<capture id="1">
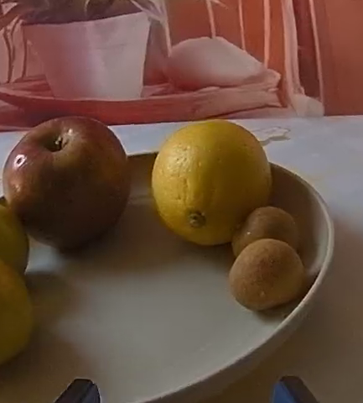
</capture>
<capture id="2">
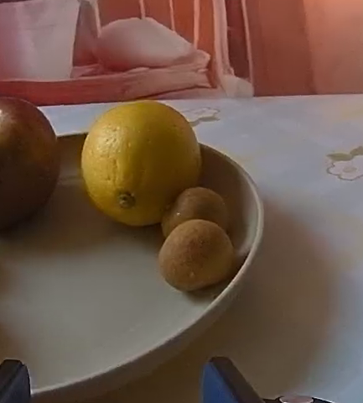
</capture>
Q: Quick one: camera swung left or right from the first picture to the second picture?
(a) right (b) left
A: a
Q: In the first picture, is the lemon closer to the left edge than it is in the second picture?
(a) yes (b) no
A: b
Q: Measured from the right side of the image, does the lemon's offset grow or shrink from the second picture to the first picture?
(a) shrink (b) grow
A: a
